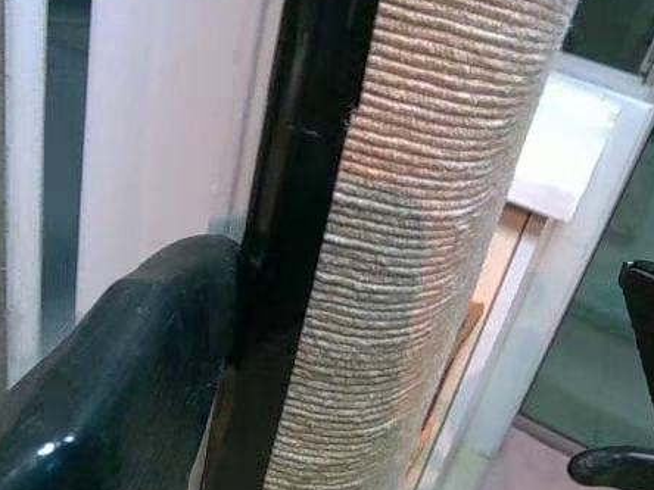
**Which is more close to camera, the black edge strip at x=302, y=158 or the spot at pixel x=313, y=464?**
the black edge strip at x=302, y=158

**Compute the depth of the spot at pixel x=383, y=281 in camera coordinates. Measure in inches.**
roughly 3.5 in

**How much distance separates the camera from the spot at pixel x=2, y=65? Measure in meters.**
roughly 0.092 m

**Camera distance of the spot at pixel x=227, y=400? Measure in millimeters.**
roughly 98 mm

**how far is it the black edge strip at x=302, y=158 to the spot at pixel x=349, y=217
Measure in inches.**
roughly 0.4 in

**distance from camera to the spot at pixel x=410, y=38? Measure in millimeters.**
roughly 71 mm

